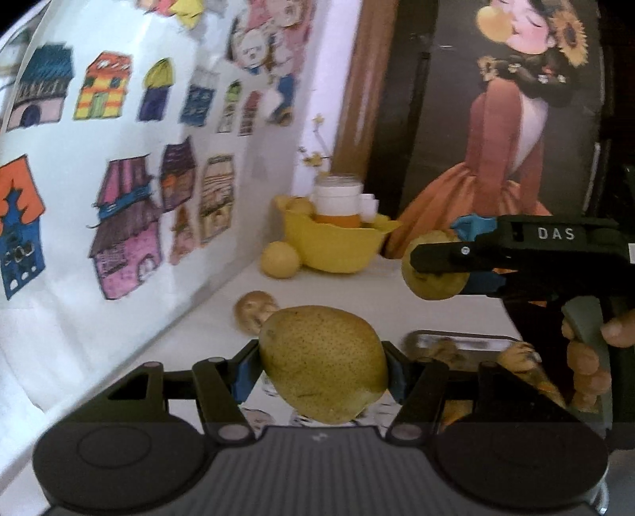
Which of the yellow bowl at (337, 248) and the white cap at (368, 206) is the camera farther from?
The white cap is more distant.
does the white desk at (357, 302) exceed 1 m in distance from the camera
No.
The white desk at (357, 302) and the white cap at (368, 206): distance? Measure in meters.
The distance is about 0.19 m.
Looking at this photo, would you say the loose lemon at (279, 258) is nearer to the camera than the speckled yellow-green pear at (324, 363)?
No.
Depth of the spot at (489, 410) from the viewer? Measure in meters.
Close to 0.06 m.
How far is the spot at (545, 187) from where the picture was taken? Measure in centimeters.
About 65 cm from the camera.
